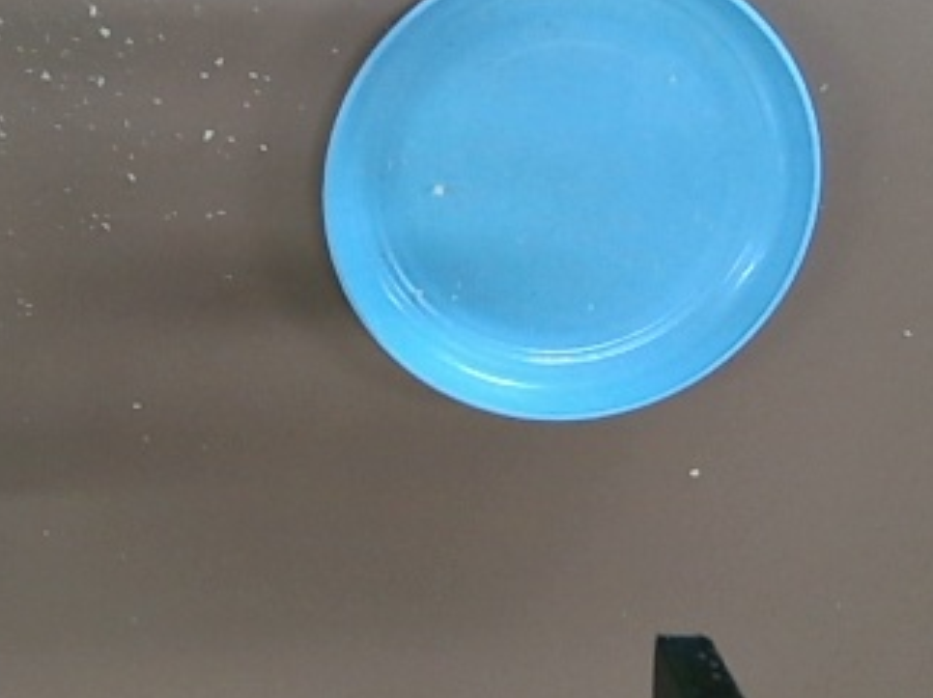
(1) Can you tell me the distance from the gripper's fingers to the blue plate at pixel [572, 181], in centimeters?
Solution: about 32.0 cm
